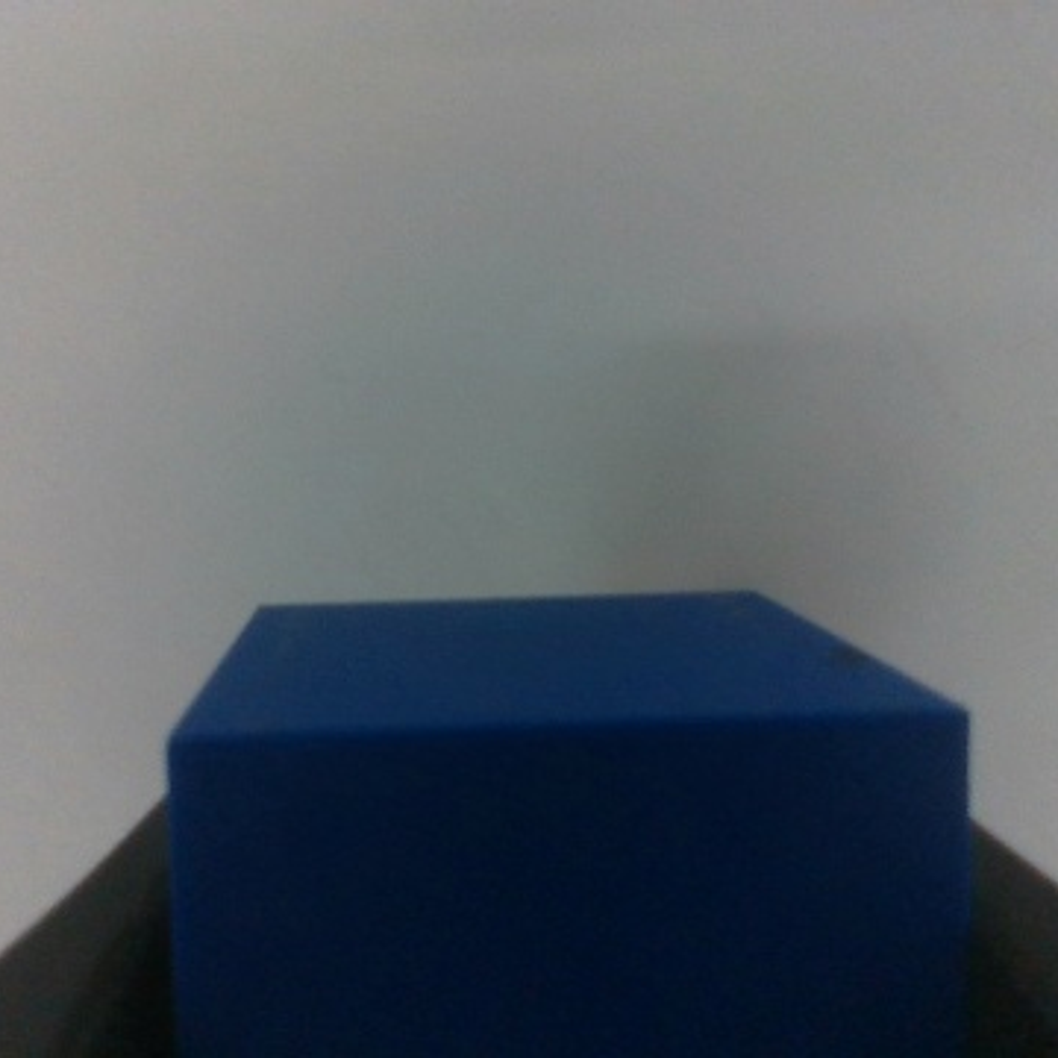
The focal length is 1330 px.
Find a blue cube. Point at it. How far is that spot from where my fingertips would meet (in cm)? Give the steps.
Where the fingertips would meet: at (543, 876), depth ≈ 11.9 cm
Blue cube: at (568, 824), depth ≈ 9.9 cm
Forward = object depth - fingertip depth = 9.9 - 11.9 = -2.0 cm
Right of the fingertips ≈ 0.1 cm
Down from the fingertips ≈ -0.9 cm
Straight-line distance = √(forward² + right² + down²) = √((-2.0)² + 0.1² + (-0.9)²) = 2.2 cm
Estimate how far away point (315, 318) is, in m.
0.319
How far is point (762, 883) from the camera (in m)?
0.100
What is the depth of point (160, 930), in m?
0.092
